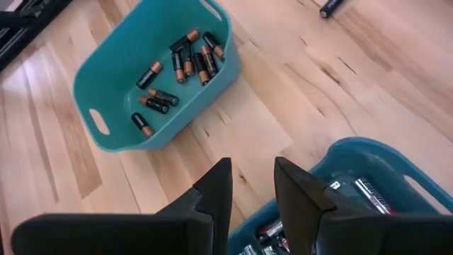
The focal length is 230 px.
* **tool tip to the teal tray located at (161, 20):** 0.286 m
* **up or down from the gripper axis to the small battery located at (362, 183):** down
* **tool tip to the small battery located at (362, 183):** 0.159 m
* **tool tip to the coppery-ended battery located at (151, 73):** 0.286 m
